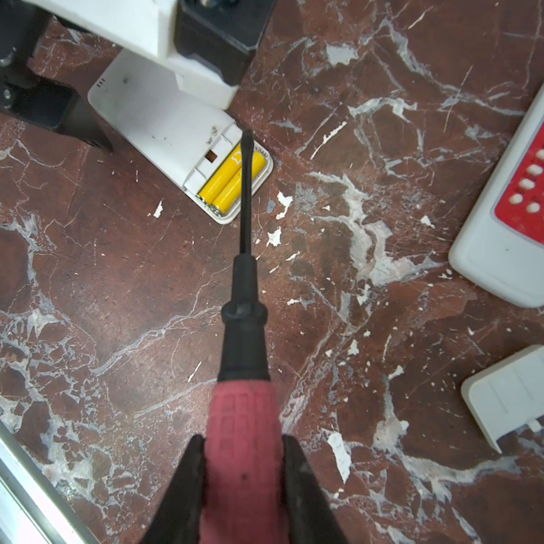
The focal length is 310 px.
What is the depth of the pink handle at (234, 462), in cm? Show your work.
True size ≈ 2.0 cm
Endpoints: (206, 462), (283, 462)
Size in the image = 283 - 206 = 77 px
Depth = focal length · true size / size in the image = 310 · 2.0 / 77 = 8.1 cm
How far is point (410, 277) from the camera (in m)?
0.191
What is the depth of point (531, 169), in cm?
17.0
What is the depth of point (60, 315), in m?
0.219
